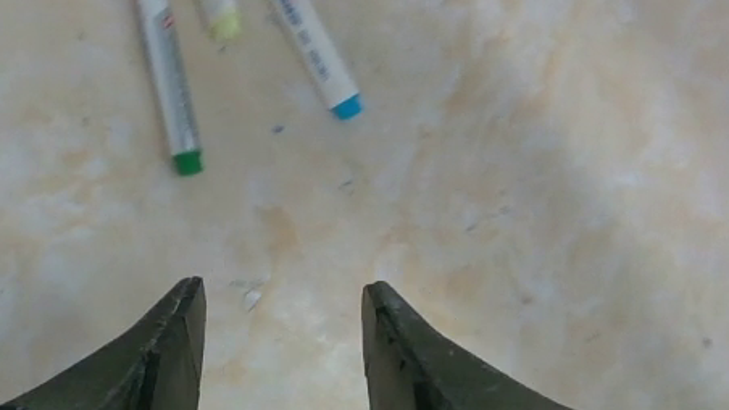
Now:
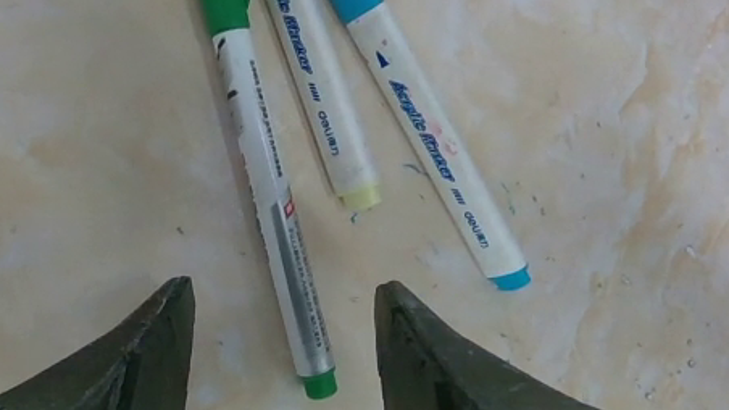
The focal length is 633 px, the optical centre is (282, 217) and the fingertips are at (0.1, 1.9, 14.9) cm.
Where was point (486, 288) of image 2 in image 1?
[330, 119]
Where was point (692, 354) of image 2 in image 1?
[506, 202]
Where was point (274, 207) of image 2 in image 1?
[155, 18]
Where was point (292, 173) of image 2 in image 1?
[172, 5]
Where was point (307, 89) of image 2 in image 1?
out of view
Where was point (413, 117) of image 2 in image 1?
out of view
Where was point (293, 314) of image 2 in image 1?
[168, 104]
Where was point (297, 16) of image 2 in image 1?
out of view
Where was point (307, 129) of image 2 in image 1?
out of view
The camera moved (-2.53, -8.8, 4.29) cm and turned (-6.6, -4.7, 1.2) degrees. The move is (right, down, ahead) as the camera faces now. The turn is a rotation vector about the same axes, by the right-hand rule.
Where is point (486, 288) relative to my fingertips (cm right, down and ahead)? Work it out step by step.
Same point in image 1: (330, 119)
Lens distortion: small
Corrected for the turn = (330, 119) rotated by (6.6, 4.7, -1.2) degrees = (382, 40)
Parallax in y = 40 - 288 = -248 px
Pixels from centre = 40 - 217 = -177 px
Depth = (focal length * move down - pixels from centre * move ahead) / parallax = (633 * (-8.8) - (-177) * 4.29) / (-248) = (-5570.4 - (-759.33)) / (-248) = -4811.07 / (-248) = 19.4 cm
Right of the camera = (x - centre x) * depth / focal length = (486 - 282) * 19.4 / 633 = 6.3 cm
Down from the camera = (y - centre y) * depth / focal length = (288 - 217) * 19.4 / 633 = 2.2 cm
From the fingertips = (right, down, depth) - fingertips = (6.3, 2.2, 19.4) - (0.1, 1.9, 14.9) = (6.2, 0.3, 4.5) cm
Between the fingers? no
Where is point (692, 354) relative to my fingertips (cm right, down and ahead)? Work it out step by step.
Same point in image 1: (506, 202)
Lens distortion: small
Corrected for the turn = (506, 202) rotated by (6.6, 4.7, -1.2) degrees = (568, 121)
Parallax in y = 121 - 354 = -233 px
Pixels from centre = 121 - 217 = -96 px
Depth = (focal length * move down - pixels from centre * move ahead) / parallax = (633 * (-8.8) - (-96) * 4.29) / (-233) = (-5570.4 - (-411.84)) / (-233) = -5158.56 / (-233) = 22.1 cm
Right of the camera ≈ 14.5 cm
Down from the camera ≈ 4.9 cm
From the fingertips = (right, down, depth) - fingertips = (14.5, 4.9, 22.1) - (0.1, 1.9, 14.9) = (14.4, 3.0, 7.2) cm
Between the fingers? no
